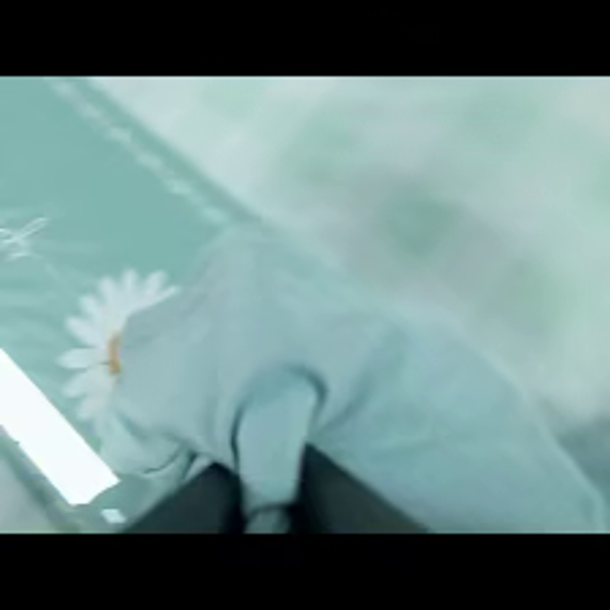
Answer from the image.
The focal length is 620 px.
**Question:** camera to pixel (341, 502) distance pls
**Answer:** approx. 5.8 inches

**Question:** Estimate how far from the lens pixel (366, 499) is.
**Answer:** approx. 5.8 inches

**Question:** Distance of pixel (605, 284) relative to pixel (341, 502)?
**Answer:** approx. 9.4 inches

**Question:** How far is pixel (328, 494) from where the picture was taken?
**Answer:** approx. 6.0 inches

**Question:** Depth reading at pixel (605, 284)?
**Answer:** approx. 12.4 inches

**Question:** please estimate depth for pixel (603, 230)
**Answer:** approx. 12.6 inches

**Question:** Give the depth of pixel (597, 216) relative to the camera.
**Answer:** approx. 12.7 inches

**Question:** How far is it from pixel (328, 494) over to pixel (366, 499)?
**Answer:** approx. 0.4 inches

